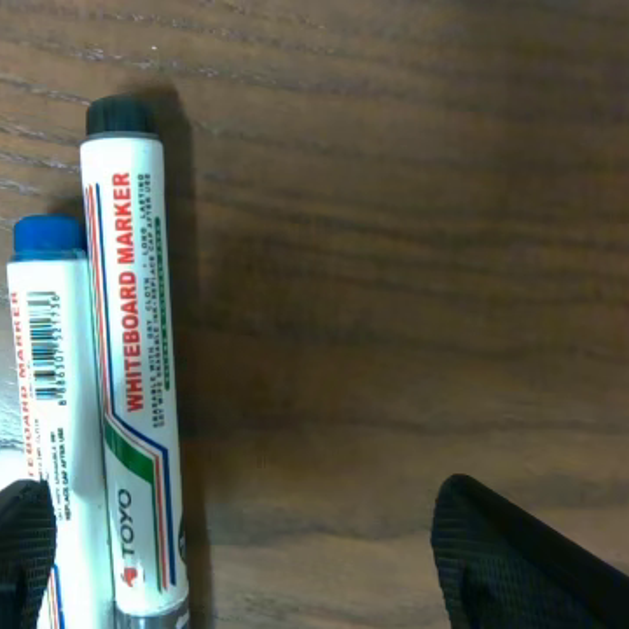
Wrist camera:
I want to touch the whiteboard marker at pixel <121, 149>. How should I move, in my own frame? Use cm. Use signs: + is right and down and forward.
(-2.2, -5.5, 3.8)
